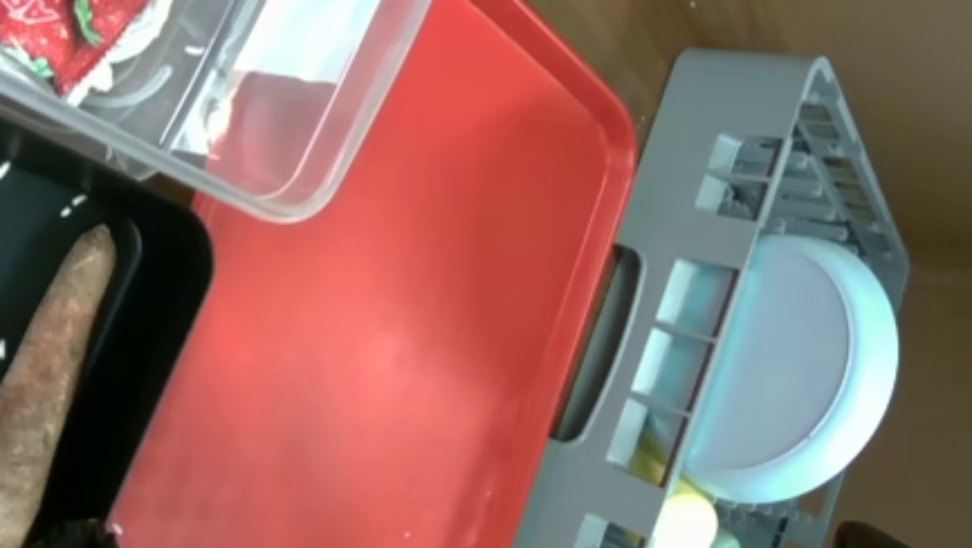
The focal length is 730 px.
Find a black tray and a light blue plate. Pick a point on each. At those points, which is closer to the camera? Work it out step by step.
Black tray: pixel (142, 266), depth ≈ 28.1 cm
Light blue plate: pixel (802, 369), depth ≈ 43.0 cm
Compare the depths: 28.1 < 43.0
Answer: black tray
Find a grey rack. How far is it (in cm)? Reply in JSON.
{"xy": [746, 165], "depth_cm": 49.9}
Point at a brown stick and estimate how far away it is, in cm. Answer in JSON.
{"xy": [16, 423], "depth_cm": 24.5}
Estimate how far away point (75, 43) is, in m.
0.23
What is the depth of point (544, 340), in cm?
49.9
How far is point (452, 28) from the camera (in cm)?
37.8
